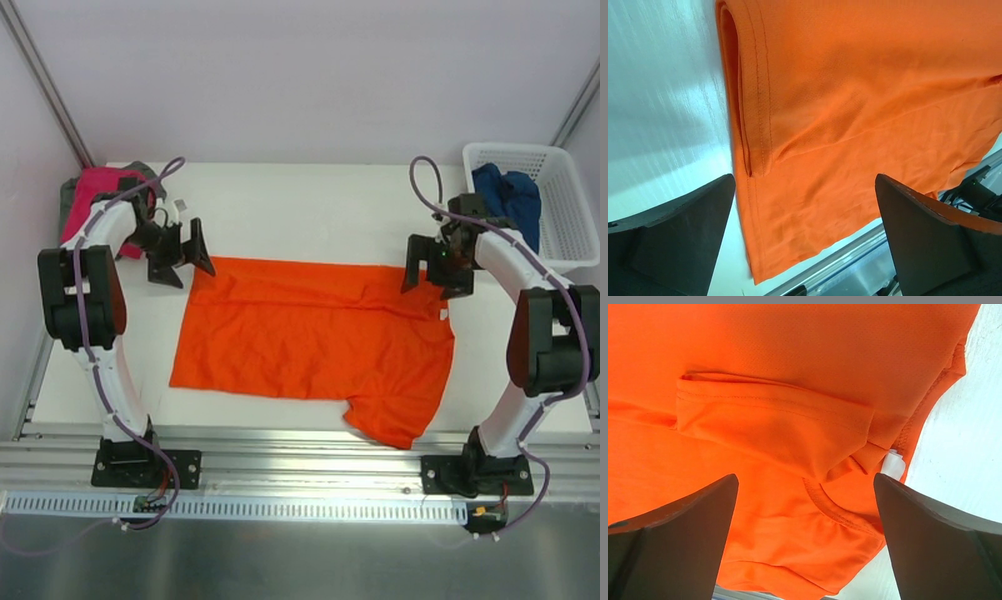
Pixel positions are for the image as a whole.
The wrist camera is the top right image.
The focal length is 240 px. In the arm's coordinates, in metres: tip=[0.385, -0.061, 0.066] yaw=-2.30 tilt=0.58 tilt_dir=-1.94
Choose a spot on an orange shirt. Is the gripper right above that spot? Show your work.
Orange shirt: at (854, 92)
Spot straight below the gripper: (774, 144)
Error right in the image ≈ 0.072 m
Error up in the image ≈ 0.021 m
Image right, in the arm's axes = (cos(yaw), sin(yaw)) = (cos(-2.30), sin(-2.30)) = (-0.666, -0.746)
Image up, in the arm's axes = (-sin(yaw), cos(yaw)) = (0.746, -0.666)
Move = error right * image right + error up * image up = 0.072 * (-0.666, -0.746) + 0.021 * (0.746, -0.666) = (-0.032, -0.068) m
Goal = tip + move = (0.385, -0.061) + (-0.032, -0.068) = (0.353, -0.129) m
Distance to move = sqrt((-0.032)^2 + (-0.068)^2) = 0.075 m
Lined up (within 0.02 m)? 0.075 >= 0.02, so no
